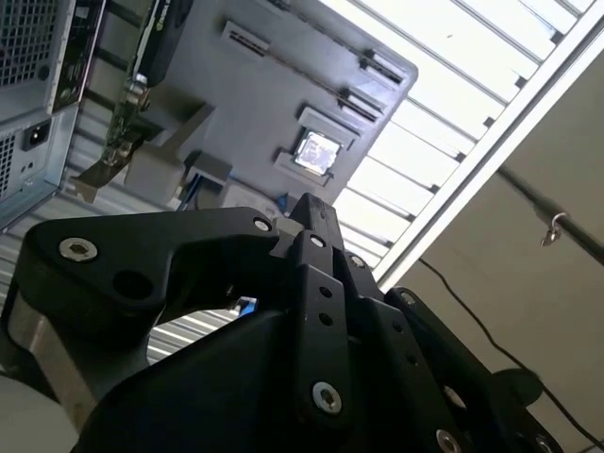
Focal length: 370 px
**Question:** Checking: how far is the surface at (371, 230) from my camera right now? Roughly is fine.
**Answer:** I'd say 41cm.

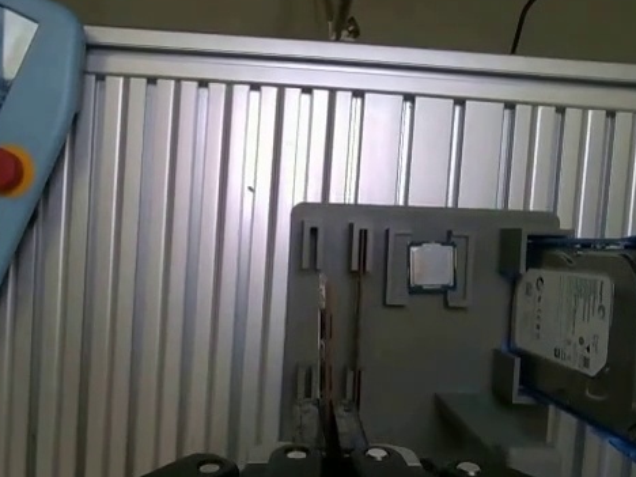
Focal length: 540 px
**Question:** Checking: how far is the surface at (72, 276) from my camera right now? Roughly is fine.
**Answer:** I'd say 40cm.

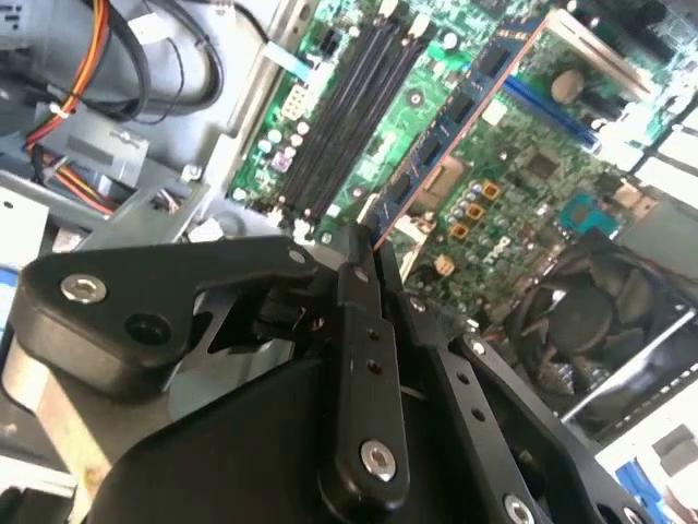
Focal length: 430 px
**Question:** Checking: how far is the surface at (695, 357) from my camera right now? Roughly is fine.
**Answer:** I'd say 21cm.

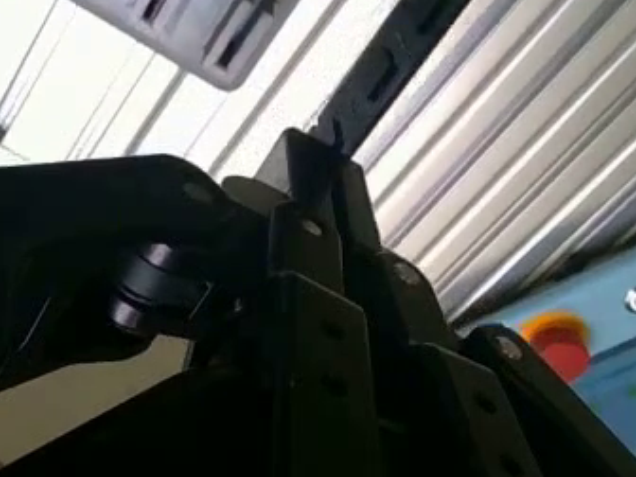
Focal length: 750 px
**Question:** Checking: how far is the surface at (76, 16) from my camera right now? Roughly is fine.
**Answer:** I'd say 33cm.

